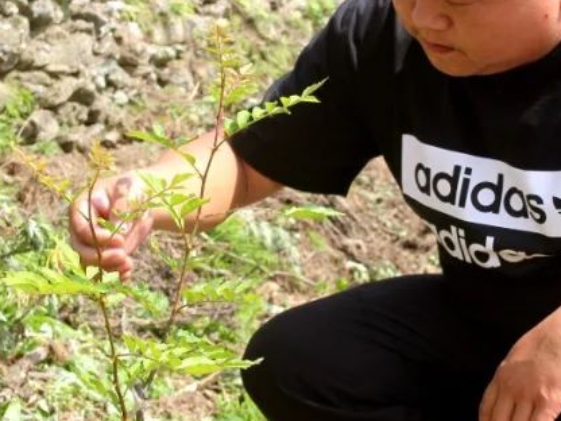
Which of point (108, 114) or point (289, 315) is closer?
point (289, 315)

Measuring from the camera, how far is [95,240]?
7.28 feet

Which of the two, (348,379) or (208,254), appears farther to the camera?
(208,254)

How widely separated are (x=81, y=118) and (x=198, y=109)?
482mm

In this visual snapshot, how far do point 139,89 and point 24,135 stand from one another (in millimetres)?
618

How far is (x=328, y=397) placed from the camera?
2.84 m

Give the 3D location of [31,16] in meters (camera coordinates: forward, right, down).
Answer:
(5.21, -0.90, -0.70)

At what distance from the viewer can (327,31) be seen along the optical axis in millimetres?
2864

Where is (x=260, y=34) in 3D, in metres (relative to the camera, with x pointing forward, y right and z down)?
(5.99, -0.08, -0.74)

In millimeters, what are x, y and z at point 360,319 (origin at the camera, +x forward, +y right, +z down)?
(2931, 166, 224)

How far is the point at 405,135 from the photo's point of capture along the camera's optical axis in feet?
9.11

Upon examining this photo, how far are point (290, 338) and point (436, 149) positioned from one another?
1.66 feet

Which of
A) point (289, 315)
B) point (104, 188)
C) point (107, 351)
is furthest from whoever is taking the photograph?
point (107, 351)

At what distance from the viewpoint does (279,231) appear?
486 cm

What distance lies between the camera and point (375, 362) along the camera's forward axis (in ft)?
9.38

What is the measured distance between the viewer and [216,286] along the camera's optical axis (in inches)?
79.4

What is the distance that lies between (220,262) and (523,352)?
8.56 feet

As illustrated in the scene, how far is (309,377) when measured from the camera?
9.37ft

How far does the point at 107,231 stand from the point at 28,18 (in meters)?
3.08

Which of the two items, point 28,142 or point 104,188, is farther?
point 28,142

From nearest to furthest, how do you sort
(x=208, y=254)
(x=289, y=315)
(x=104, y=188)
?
(x=104, y=188) → (x=289, y=315) → (x=208, y=254)

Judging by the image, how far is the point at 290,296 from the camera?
4894mm

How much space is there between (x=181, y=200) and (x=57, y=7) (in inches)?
134
